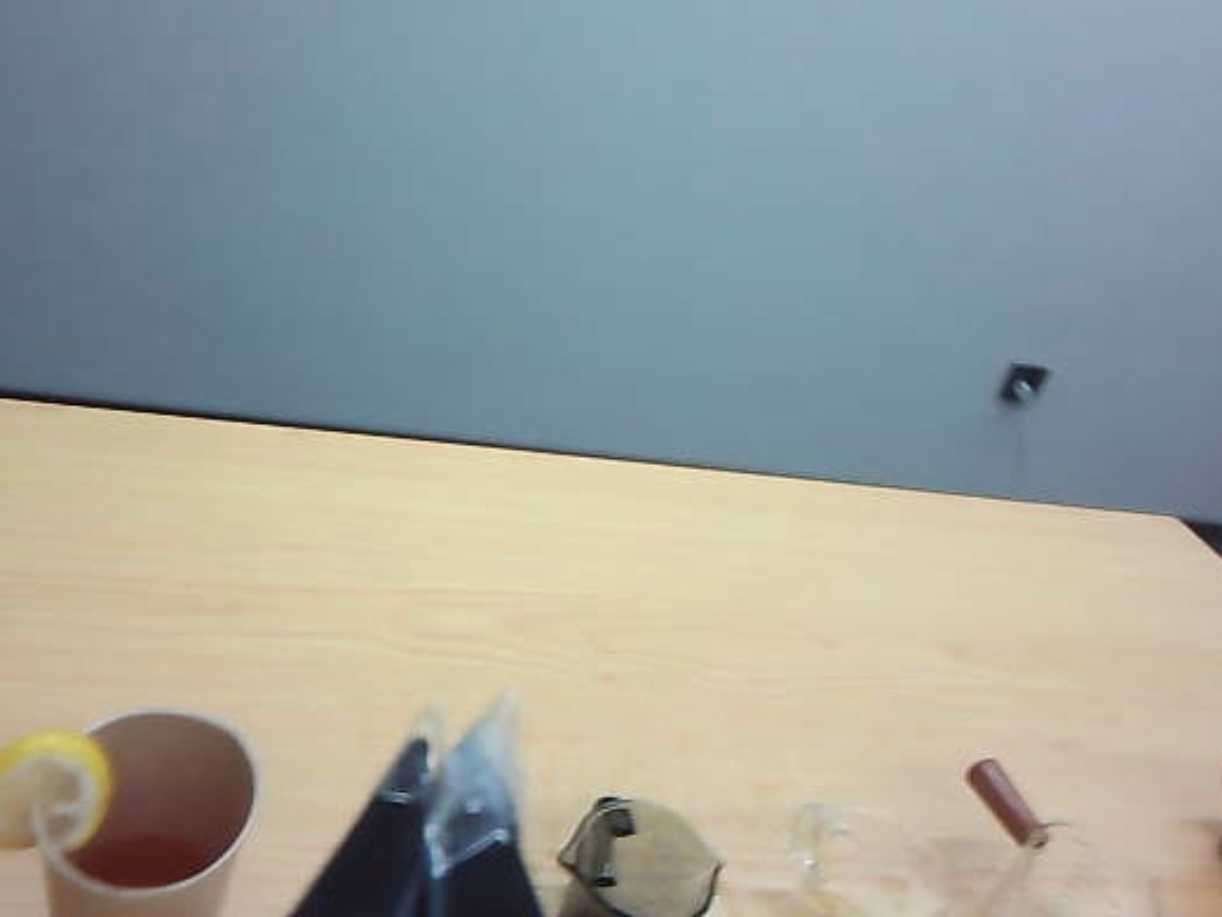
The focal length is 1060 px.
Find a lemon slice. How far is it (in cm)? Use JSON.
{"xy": [36, 791], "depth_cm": 35.6}
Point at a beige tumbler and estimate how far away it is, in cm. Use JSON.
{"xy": [148, 824], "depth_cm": 41.2}
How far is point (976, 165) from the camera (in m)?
1.94
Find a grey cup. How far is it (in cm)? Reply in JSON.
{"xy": [641, 857], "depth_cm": 46.3}
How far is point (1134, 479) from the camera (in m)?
2.41
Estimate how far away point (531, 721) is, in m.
0.57
